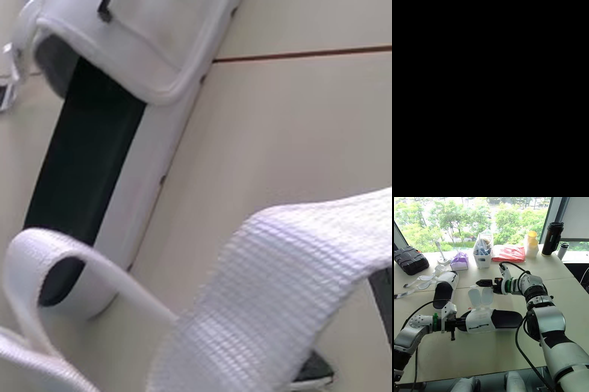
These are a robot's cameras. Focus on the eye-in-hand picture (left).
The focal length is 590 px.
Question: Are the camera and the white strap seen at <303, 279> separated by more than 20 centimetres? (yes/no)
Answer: No

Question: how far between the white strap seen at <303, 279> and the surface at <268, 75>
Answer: 18.8 centimetres

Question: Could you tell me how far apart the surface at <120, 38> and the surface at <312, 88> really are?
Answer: 8.8 centimetres

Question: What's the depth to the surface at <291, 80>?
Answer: 24.4 centimetres

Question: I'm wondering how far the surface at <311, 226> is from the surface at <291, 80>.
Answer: 16.9 centimetres

